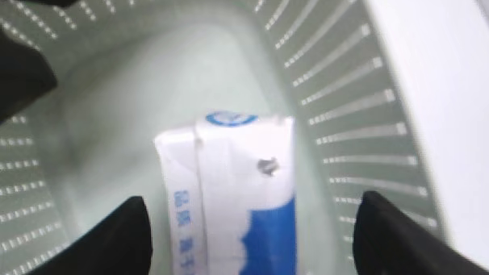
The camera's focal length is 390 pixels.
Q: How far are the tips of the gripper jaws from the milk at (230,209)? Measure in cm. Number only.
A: 1.2
